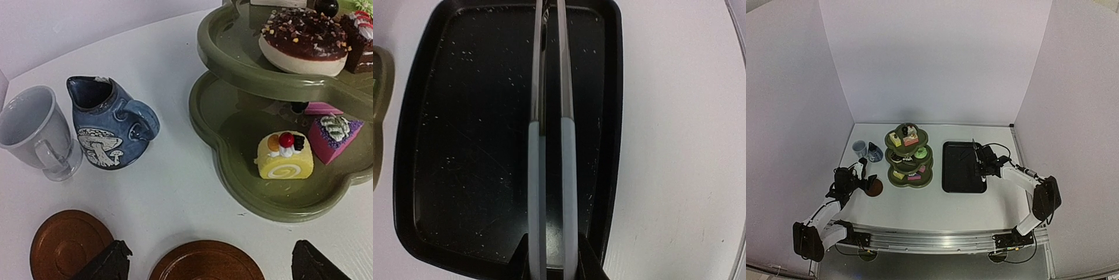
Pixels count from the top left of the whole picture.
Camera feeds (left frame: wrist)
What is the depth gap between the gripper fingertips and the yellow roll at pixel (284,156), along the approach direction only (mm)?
About 128 millimetres.

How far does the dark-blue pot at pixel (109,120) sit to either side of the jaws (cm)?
Left 10.4 centimetres.

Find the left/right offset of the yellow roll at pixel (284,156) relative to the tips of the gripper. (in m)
Right 0.068 metres.

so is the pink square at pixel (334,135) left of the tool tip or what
Nope.

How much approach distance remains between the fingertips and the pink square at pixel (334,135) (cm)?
About 16.1 centimetres.

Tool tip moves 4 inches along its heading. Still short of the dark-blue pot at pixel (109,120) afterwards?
Yep.

